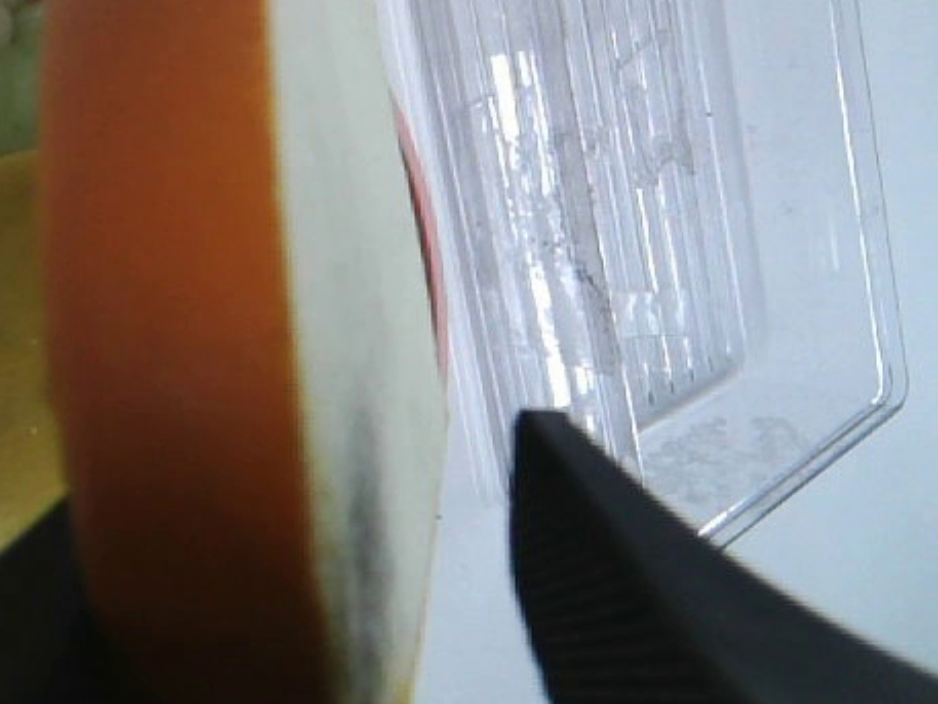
(1) In gripper terms, how much left/right and up/down until the tool tip points at the brown crust located at (165, 245)?
A. 1 cm left, 5 cm down B. 1 cm left, 5 cm up
Solution: B. 1 cm left, 5 cm up
